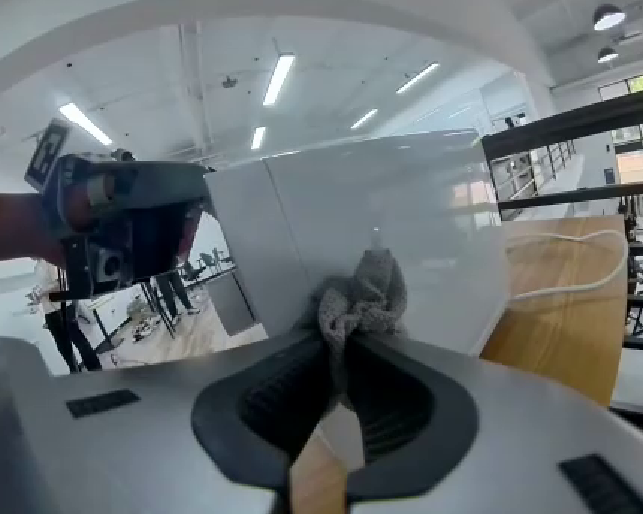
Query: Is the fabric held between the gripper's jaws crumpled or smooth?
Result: Crumpled
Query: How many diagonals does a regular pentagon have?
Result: Five diagonals
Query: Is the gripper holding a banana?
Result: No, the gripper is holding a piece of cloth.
Query: I want to know how far the surface at column 476, row 265 is from the camera. Measure in m.
Result: ~0.19 m
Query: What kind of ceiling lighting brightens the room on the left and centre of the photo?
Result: Bright white strip lights
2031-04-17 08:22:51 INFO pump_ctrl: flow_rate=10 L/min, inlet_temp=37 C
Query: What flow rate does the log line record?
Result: The log line records a flow rate of 10 L/min.
Query: How much distance separates the camera from the white side panel at column 377, row 206 in m?
Result: ~0.13 m
Query: From this vantage point, how far off is the crumpled grey cloth at column 361, row 286 in m?
Result: ~0.11 m
